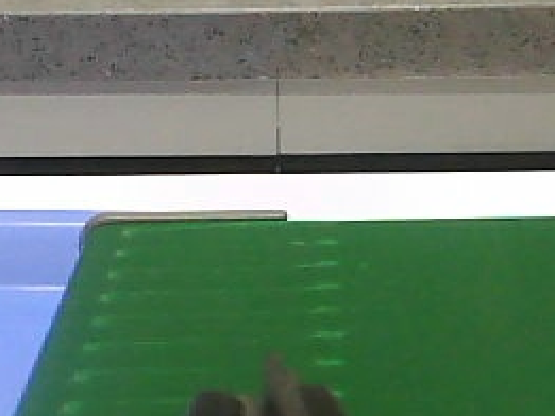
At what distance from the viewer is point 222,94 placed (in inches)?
22.64

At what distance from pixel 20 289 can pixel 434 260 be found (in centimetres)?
20.8

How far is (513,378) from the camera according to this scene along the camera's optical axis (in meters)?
0.305

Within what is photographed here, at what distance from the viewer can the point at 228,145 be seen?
1.943ft

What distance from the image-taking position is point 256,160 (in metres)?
0.598

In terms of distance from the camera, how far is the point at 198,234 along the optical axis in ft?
1.263

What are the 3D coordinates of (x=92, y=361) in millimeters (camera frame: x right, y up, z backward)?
(-57, -47, -319)

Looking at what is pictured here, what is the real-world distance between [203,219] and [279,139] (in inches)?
7.99

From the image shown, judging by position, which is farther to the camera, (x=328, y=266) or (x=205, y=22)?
(x=205, y=22)

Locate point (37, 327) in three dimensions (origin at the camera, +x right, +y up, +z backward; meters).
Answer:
(-0.104, -0.052, -0.449)

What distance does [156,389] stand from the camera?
12.04 inches

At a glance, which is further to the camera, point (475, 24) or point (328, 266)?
point (475, 24)

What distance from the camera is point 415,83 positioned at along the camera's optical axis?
569 mm

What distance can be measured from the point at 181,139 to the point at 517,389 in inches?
12.91

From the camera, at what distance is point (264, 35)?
0.552m

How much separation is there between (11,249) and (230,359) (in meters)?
0.194
